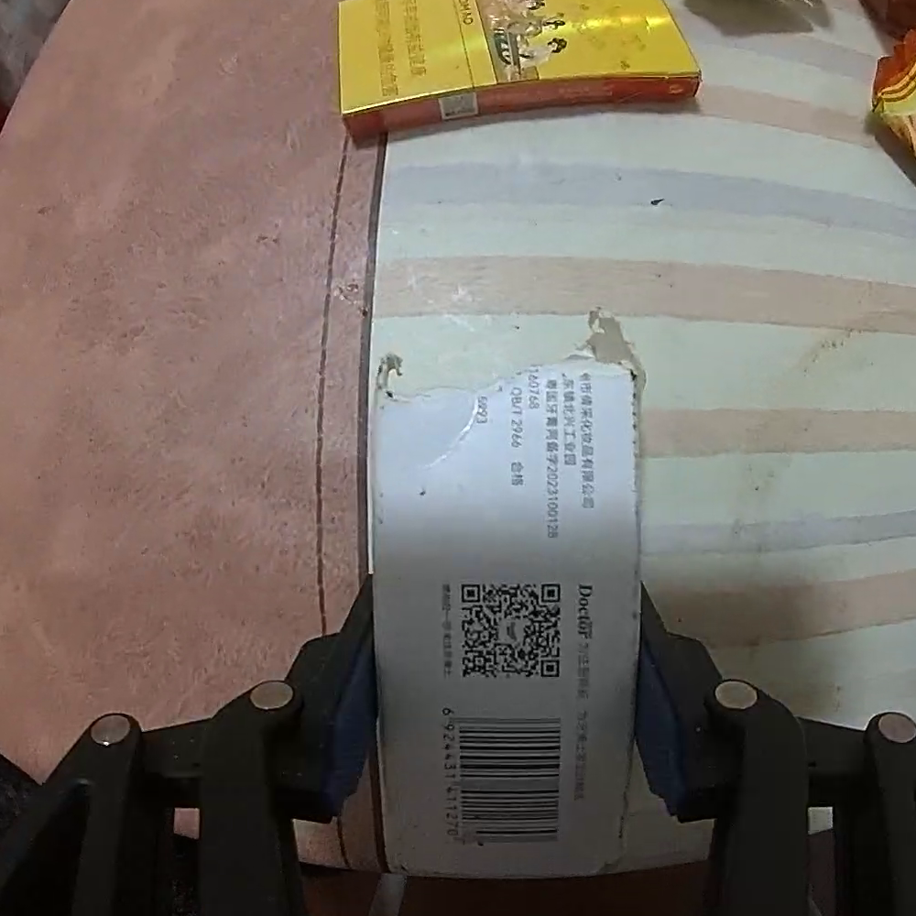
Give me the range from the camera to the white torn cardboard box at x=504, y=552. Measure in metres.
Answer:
0.09 metres or so.
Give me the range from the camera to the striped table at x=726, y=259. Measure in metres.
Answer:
0.13 metres or so.
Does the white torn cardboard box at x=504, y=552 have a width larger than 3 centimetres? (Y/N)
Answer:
Y
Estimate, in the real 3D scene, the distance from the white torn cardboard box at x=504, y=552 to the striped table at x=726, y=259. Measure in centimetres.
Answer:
~9 centimetres
